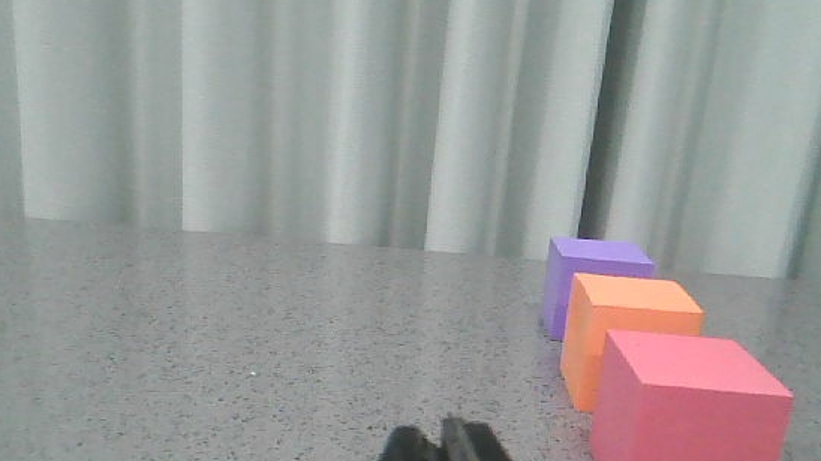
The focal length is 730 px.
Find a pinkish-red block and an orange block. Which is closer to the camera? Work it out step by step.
Pinkish-red block: at (691, 418), depth ≈ 28.9 cm
Orange block: at (607, 303), depth ≈ 38.2 cm
Compare the depths: 28.9 < 38.2
Answer: pinkish-red block
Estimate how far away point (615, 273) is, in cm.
48.5
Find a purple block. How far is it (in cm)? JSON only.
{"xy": [574, 256], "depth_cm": 48.3}
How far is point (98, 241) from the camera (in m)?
0.631
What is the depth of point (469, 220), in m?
0.722
